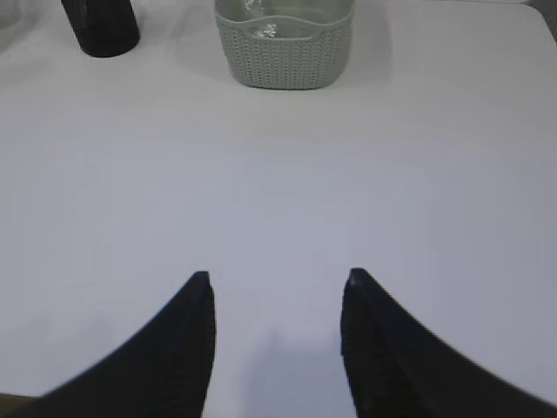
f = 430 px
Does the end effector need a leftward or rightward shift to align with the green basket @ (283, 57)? Right.
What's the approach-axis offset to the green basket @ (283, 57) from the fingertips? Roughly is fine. 38 cm.
